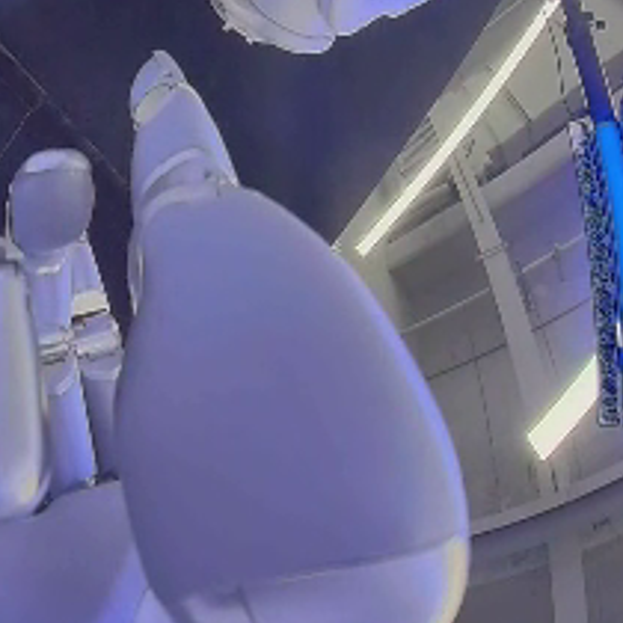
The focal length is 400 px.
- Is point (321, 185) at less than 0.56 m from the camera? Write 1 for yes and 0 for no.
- 0
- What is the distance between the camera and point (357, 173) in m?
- 1.34 m.
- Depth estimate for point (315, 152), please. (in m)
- Close to 1.22 m.
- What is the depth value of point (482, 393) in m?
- I'd estimate 2.73 m.
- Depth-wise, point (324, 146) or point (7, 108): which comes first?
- Point (7, 108) is the nearer one.
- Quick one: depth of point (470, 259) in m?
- Close to 2.82 m.
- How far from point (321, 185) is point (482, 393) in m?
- They're about 1.99 m apart.
